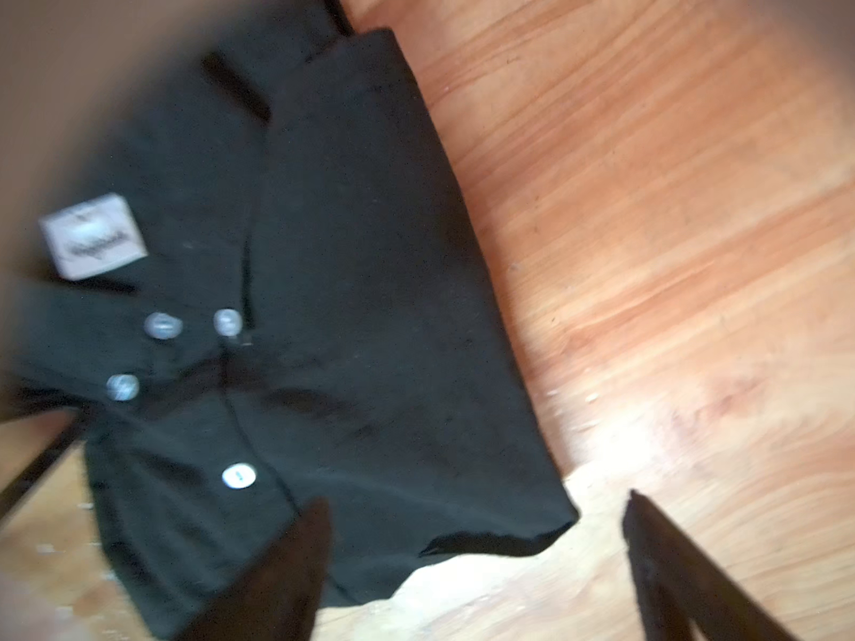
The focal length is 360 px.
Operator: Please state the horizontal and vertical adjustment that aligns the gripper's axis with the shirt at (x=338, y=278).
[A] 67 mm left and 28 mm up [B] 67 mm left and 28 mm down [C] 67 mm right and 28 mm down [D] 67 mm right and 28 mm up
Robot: [A] 67 mm left and 28 mm up
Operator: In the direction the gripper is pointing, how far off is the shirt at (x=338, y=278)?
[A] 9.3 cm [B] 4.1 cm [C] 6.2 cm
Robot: [A] 9.3 cm
